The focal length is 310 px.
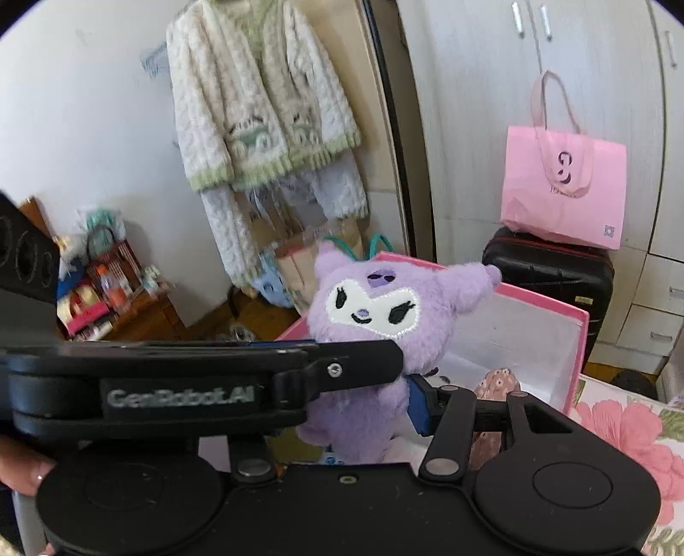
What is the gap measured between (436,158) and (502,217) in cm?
28.5

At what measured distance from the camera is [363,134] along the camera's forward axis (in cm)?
101.1

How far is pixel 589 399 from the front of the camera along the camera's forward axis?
0.239 m

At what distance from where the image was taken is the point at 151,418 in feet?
0.201

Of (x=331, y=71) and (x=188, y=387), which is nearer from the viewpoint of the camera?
(x=188, y=387)

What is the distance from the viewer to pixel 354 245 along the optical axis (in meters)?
1.145

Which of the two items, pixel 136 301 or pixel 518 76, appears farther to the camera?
pixel 136 301

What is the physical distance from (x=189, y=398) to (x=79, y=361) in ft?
0.093

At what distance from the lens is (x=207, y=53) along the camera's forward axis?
0.576 meters

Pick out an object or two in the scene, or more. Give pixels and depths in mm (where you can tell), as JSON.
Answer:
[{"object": "black suitcase", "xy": [551, 273], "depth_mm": 623}, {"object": "brown plush", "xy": [496, 380], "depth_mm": 211}, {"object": "floral bed cover", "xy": [629, 427]}, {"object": "pink box", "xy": [581, 342], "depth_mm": 180}, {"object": "pink tote bag", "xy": [564, 183], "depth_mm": 571}, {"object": "knitted cardigan", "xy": [260, 107], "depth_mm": 729}]

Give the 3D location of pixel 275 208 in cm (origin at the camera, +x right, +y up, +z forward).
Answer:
(-34.2, 44.5, 144.3)

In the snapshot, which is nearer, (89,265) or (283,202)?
(89,265)

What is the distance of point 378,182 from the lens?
3.647 ft

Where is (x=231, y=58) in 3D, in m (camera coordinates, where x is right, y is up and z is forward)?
(-0.310, 0.655, 0.628)

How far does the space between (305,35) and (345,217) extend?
680 mm

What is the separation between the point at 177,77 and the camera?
0.587m

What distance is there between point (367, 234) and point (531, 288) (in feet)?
2.482

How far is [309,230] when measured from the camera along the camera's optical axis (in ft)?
3.836
